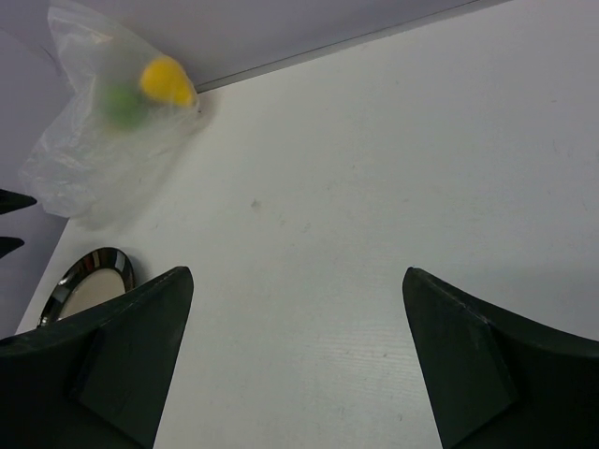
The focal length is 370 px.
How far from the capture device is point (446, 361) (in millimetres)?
105

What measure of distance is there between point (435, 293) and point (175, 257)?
463 mm

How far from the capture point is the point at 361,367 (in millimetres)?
331

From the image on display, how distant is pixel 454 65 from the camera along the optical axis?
0.431 metres

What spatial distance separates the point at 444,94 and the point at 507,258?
20.9 centimetres

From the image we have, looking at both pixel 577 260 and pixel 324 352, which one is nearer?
pixel 577 260

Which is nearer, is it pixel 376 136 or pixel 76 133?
pixel 376 136

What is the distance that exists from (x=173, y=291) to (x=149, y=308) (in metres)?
0.020

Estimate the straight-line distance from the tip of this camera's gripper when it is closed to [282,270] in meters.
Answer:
0.276

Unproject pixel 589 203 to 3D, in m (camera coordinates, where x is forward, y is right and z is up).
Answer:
(0.300, 0.241, 0.016)

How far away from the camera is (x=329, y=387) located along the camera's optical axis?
0.337 metres

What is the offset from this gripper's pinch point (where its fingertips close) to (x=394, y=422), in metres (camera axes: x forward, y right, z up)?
(0.150, 0.080, -0.142)

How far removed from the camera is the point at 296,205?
45.6 cm

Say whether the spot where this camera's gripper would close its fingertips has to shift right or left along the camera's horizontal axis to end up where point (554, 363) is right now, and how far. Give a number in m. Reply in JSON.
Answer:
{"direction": "right", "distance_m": 0.043}

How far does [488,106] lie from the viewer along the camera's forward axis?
386mm

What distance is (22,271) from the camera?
0.712m

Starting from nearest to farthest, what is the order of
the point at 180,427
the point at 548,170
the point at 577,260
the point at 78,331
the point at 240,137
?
the point at 78,331 < the point at 577,260 < the point at 548,170 < the point at 180,427 < the point at 240,137

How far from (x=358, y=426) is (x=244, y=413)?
0.395ft

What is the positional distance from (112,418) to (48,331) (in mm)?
26

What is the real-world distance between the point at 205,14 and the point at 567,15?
49.4 centimetres

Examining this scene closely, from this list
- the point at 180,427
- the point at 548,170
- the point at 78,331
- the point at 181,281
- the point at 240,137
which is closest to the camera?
the point at 78,331

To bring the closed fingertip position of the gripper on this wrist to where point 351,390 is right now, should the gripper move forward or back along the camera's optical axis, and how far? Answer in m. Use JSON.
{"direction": "forward", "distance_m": 0.177}

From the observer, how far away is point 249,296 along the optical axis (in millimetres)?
428

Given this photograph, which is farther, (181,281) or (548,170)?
(548,170)

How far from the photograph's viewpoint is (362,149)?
0.444 meters

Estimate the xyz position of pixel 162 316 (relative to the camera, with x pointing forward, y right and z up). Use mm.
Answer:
(117, -43, -30)

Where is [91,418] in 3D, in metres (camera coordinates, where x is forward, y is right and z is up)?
(0.077, -0.044, -0.042)
